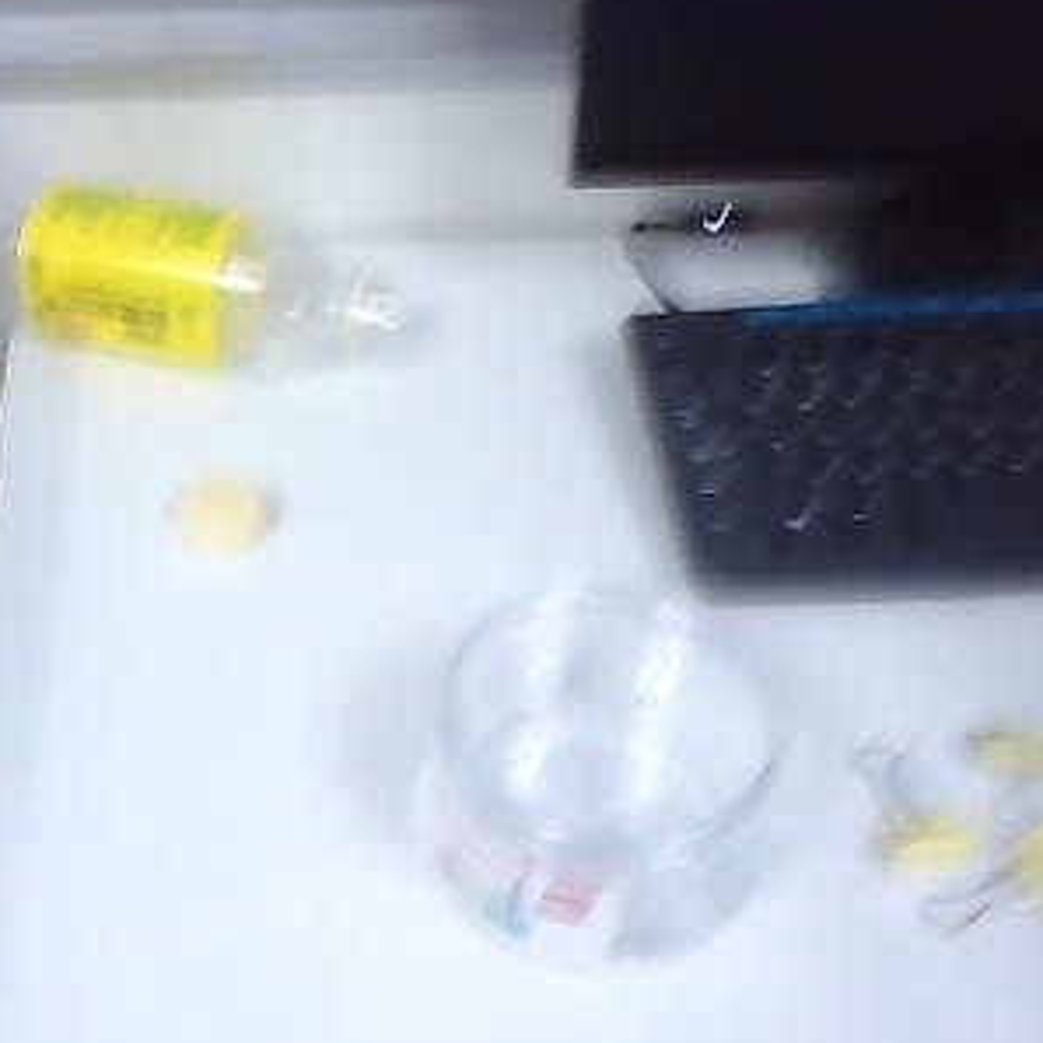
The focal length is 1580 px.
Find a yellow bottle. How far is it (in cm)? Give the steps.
Location: (124, 274)
Edge pixels: (19, 257), (393, 313)
Size in the image = √((393 - 19)² + (313 - 257)²) = 378 px
Real size ≈ 15.2 cm
Depth = focal length · real size / size in the image = 1580 · 15.2 / 378 = 63.5 cm
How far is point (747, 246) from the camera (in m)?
0.73
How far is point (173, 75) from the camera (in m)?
0.68
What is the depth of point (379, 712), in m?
0.53
